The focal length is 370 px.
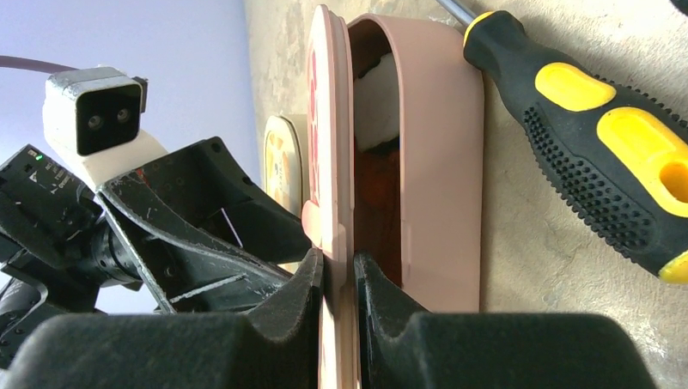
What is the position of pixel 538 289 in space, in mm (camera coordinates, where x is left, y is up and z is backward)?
(-73, -36, -138)

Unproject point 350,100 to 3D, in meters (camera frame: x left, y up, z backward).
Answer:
(-0.002, 0.032, -0.126)

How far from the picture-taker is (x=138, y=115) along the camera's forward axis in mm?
231

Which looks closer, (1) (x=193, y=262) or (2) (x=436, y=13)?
(2) (x=436, y=13)

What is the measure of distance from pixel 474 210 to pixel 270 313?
0.347ft

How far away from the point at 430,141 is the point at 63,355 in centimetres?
12.9

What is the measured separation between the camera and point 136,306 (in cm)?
70.2

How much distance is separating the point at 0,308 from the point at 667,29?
396 millimetres

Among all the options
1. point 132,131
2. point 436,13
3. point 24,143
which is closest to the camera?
point 436,13

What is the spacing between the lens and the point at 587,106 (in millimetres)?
89

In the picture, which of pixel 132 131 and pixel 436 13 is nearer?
pixel 436 13

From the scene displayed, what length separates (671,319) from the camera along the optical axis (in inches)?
3.86

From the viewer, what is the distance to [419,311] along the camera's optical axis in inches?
3.27

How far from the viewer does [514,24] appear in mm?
124

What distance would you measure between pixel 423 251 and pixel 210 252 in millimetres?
115

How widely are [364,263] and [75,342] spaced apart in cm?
9.0

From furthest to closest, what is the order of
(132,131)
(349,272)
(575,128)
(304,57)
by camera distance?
(304,57), (132,131), (349,272), (575,128)

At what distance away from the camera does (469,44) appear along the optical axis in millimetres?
133

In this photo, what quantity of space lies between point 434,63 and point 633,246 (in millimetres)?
91

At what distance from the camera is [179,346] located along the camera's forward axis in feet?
0.106

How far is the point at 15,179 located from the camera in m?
0.233

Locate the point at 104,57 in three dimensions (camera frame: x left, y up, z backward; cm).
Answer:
(43.8, 25.1, -67.7)
